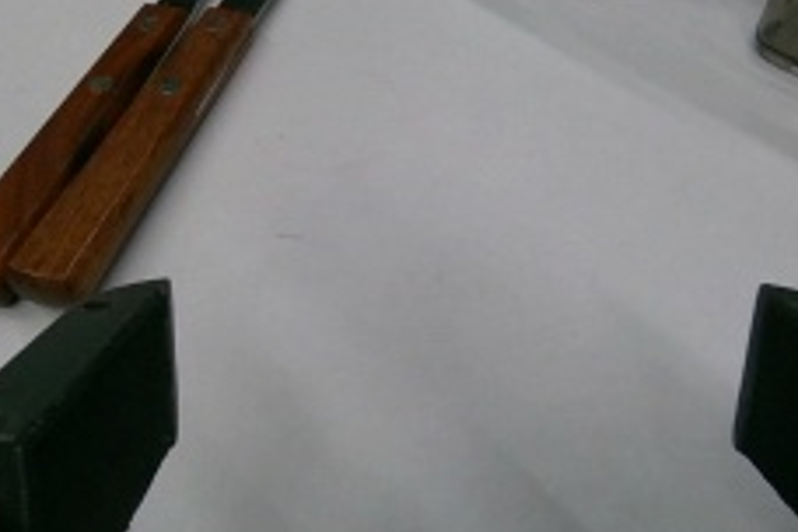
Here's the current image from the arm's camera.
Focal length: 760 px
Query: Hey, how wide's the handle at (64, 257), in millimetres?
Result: About 16 mm.
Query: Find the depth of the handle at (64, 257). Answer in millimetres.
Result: Somewhere near 146 mm.
